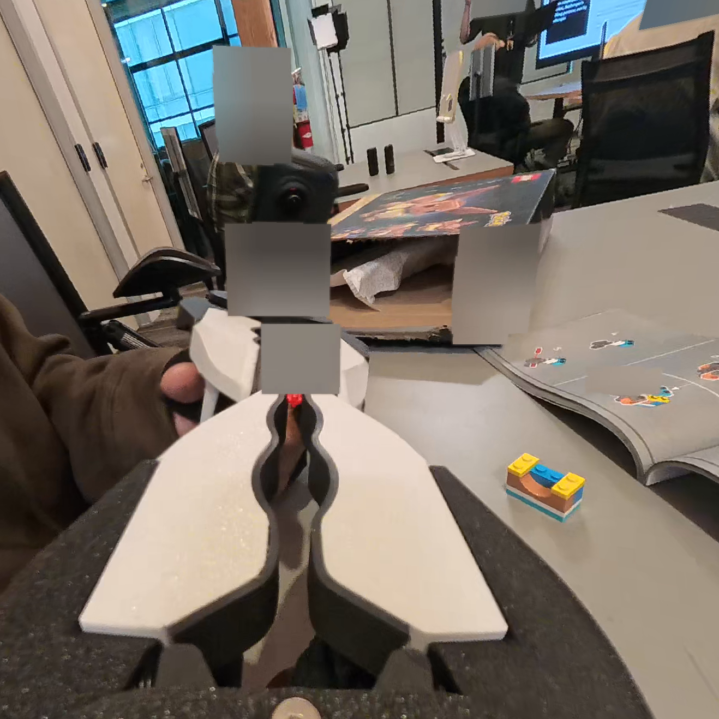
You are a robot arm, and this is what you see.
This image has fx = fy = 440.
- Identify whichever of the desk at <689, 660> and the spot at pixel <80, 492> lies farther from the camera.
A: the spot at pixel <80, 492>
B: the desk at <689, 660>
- A
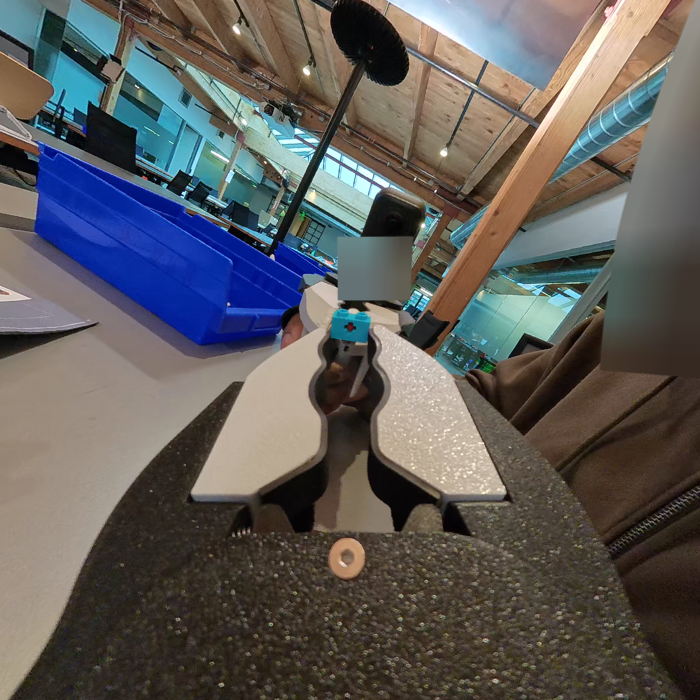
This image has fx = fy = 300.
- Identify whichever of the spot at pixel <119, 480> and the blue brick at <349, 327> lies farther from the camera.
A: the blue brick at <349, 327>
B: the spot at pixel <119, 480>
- B
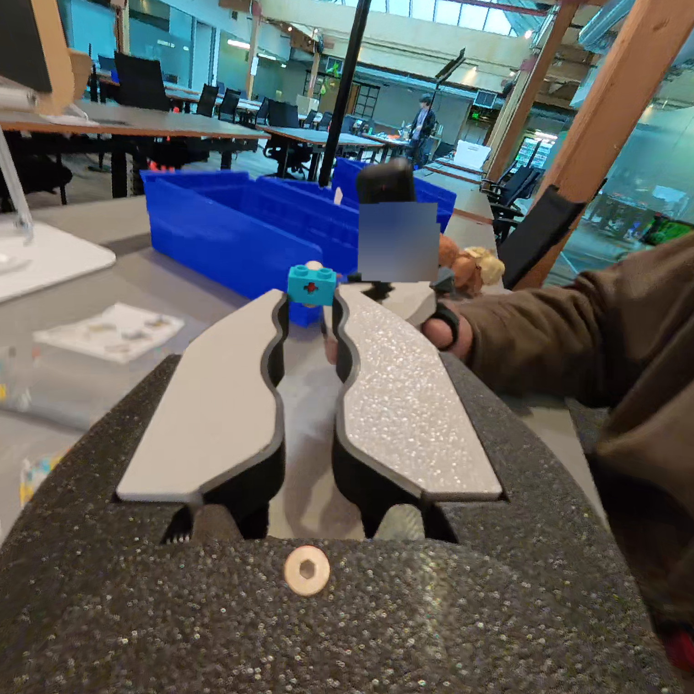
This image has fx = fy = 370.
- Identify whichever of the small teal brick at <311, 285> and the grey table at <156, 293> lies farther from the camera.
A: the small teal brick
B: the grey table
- B
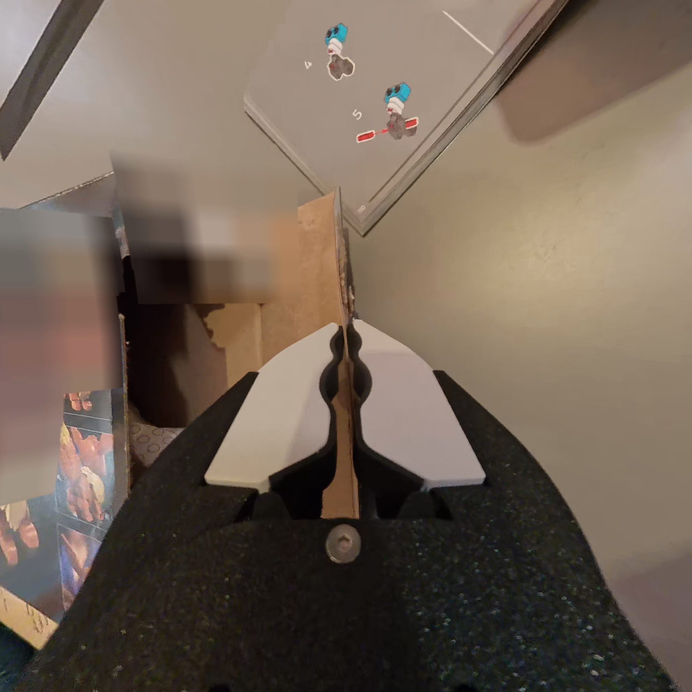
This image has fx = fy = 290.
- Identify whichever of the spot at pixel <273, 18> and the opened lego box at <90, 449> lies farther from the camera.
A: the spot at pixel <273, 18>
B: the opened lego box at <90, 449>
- A
